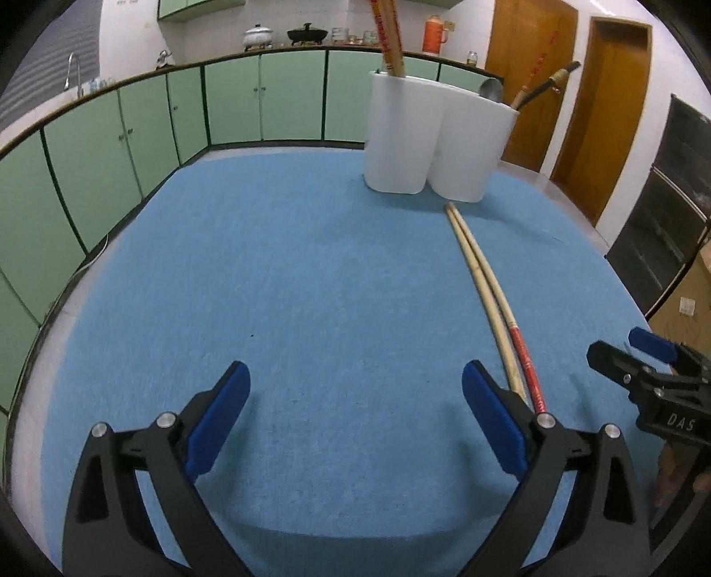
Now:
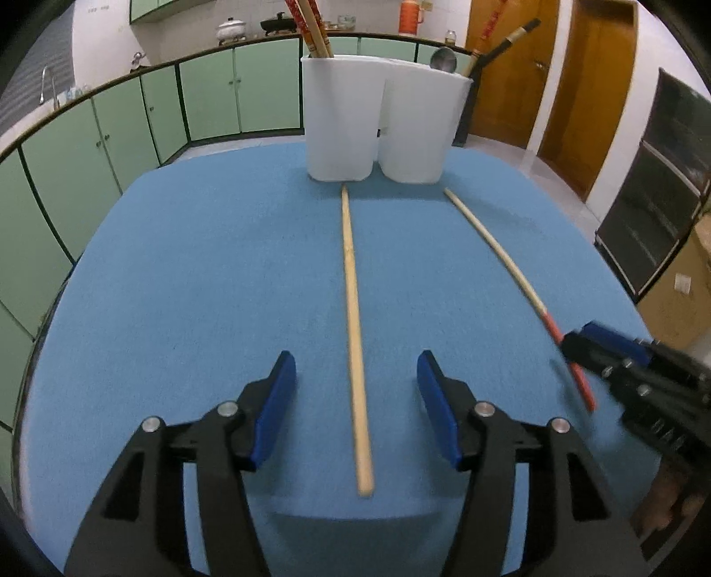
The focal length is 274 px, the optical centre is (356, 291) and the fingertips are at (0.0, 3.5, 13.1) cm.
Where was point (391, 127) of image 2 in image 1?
[444, 148]
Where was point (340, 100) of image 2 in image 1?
[407, 118]
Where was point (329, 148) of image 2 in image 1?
[389, 163]
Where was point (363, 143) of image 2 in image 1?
[420, 160]
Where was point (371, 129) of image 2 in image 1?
[429, 149]
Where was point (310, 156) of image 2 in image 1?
[371, 168]
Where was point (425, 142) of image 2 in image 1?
[472, 165]
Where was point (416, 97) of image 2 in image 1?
[470, 123]
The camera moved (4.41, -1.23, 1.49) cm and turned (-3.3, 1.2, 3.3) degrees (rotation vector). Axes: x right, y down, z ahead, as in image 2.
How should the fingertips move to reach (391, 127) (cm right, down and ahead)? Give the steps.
Same point in image 1: (444, 148)
Lens distortion: too large to triangulate
Depth ~ 21.9 cm
Right of the camera ~ 3.2 cm
Down from the camera ~ -15.3 cm
Offset = (right, down, depth) - fingertips = (3.2, -15.3, 21.9) - (0.0, 3.5, 13.1) = (3.2, -18.8, 8.8) cm
Would the fingertips close on that exact spot? no
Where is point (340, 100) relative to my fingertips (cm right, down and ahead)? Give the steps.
Same point in image 1: (407, 118)
Lens distortion: too large to triangulate
Depth ~ 18.7 cm
Right of the camera ~ -1.4 cm
Down from the camera ~ -16.0 cm
Offset = (right, down, depth) - fingertips = (-1.4, -16.0, 18.7) - (0.0, 3.5, 13.1) = (-1.4, -19.5, 5.6) cm
Would the fingertips close on that exact spot? no
